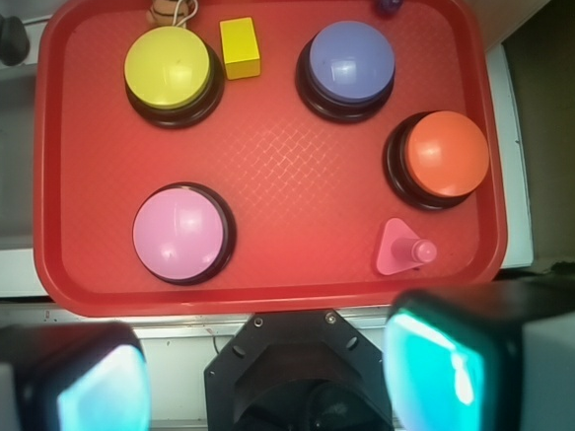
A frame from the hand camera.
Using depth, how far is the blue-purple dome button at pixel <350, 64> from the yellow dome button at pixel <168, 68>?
14.4 cm.
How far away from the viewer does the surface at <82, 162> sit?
27.2 cm.
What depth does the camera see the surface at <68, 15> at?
27.2 cm.
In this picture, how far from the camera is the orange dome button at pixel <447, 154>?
25.6 cm.
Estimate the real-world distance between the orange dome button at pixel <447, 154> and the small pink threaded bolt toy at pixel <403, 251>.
8.4 cm.
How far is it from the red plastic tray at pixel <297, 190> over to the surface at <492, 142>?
17.9 cm.
